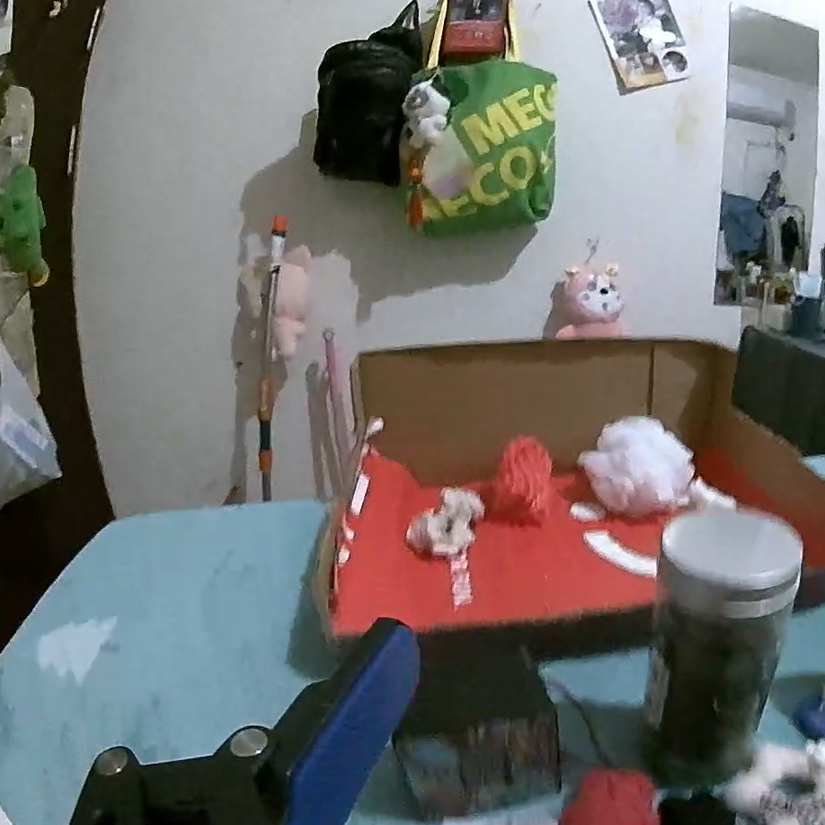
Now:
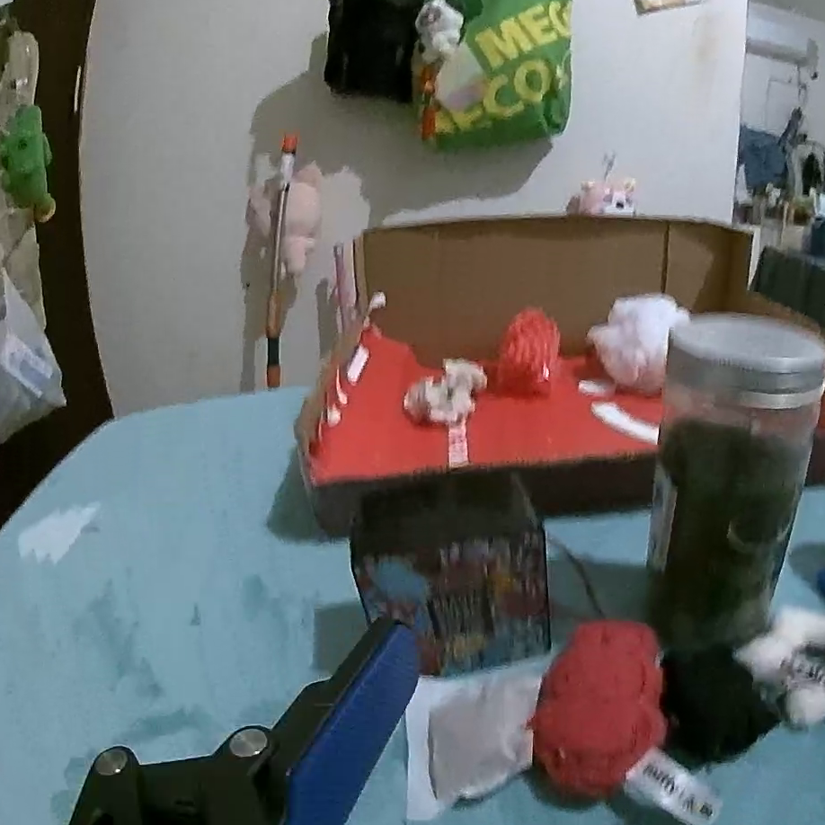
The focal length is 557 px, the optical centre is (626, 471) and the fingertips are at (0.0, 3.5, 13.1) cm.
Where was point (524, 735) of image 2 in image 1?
out of view
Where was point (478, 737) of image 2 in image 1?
out of view
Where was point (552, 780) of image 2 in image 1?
out of view
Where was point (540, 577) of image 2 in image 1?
[553, 741]
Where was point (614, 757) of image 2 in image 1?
out of view
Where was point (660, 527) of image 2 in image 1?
[655, 694]
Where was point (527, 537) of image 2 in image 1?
[541, 716]
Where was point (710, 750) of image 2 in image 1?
out of view
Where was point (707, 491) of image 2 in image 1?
[694, 676]
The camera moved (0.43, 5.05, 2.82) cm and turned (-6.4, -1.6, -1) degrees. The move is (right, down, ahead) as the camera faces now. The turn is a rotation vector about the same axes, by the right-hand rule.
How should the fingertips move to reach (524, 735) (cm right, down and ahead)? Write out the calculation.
Same point in image 1: out of view, so can't triangulate
Depth ≈ 16.3 cm
Right of the camera ≈ -3.3 cm
Down from the camera ≈ 8.5 cm
Offset = (right, down, depth) - fingertips = (-3.3, 8.5, 16.3) - (0.0, 3.5, 13.1) = (-3.3, 5.0, 3.2) cm
Between the fingers? no
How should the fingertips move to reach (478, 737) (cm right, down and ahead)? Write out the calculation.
Same point in image 1: out of view, so can't triangulate
Depth ≈ 16.2 cm
Right of the camera ≈ -4.8 cm
Down from the camera ≈ 8.7 cm
Offset = (right, down, depth) - fingertips = (-4.8, 8.7, 16.2) - (0.0, 3.5, 13.1) = (-4.8, 5.2, 3.1) cm
Between the fingers? no
